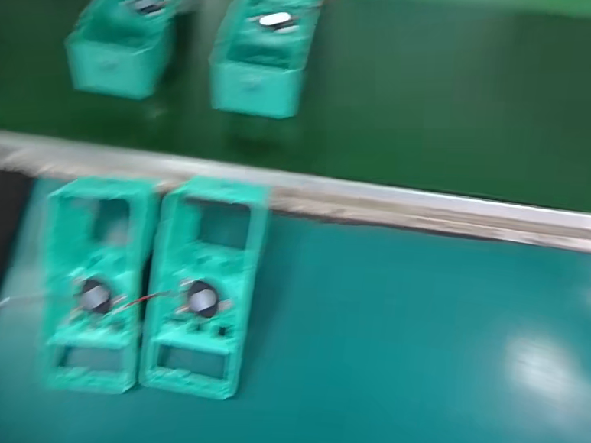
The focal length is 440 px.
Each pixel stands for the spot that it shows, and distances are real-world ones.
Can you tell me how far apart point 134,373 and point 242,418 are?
0.270 m

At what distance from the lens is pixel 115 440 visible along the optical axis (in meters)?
0.469

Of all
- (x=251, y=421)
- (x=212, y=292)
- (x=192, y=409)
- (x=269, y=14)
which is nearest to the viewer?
(x=212, y=292)

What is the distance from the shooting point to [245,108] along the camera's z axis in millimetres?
438

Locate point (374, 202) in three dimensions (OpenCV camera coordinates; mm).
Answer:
(80, -20, 446)

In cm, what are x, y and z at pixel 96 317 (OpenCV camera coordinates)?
(-18.0, 8.7, 39.6)

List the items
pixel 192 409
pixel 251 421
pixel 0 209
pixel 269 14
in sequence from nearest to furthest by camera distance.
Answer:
pixel 0 209, pixel 269 14, pixel 192 409, pixel 251 421

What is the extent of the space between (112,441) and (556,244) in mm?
493

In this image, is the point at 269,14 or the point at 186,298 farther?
the point at 269,14

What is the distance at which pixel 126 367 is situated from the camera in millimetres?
380

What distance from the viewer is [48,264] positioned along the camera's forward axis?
39.2 cm

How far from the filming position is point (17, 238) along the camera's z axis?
0.454m

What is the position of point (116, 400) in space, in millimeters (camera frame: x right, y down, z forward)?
(-184, 184, 448)

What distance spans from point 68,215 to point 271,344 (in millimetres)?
351

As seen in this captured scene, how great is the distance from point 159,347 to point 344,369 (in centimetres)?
36.5

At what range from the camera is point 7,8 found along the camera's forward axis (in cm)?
58.2

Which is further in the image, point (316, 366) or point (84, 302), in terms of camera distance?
point (316, 366)

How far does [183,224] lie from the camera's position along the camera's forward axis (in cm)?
38.9

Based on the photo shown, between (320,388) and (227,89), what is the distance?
1.509 feet

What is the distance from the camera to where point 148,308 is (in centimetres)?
38.0

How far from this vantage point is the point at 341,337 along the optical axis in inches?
26.68

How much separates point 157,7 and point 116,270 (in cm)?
29.8

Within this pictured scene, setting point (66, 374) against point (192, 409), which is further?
point (192, 409)
